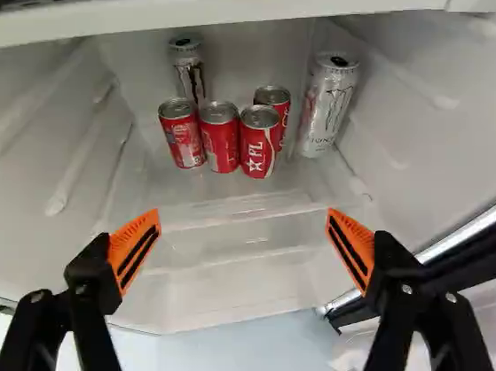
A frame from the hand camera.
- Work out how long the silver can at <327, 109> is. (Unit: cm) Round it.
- 16 cm
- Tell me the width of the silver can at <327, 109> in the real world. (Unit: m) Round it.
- 0.06 m
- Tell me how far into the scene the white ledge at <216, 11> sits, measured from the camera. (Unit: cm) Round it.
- 13 cm
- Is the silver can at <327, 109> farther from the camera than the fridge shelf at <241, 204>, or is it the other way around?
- The fridge shelf
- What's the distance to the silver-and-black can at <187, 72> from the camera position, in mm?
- 336 mm
